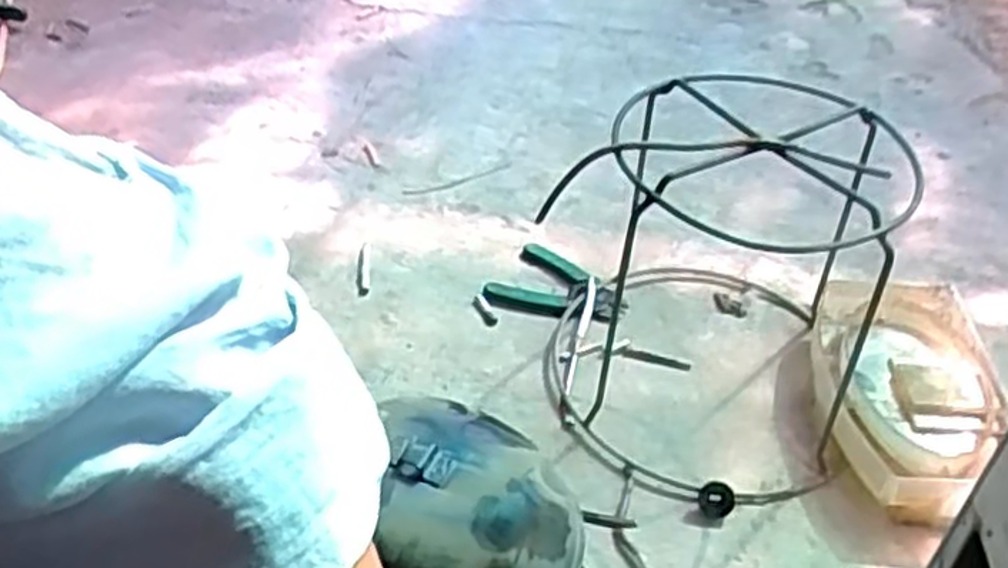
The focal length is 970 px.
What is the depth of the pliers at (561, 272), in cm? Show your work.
Edges: (483, 285), (613, 308)
Physical span across the line of sight ≈ 13.3 cm
Span in the image = √((613 − 483)² + (308 − 285)²) = 132 px
Distance = focal length × physical span ÷ span in the image = 970 × 13.3 ÷ 132 = 97.7 cm
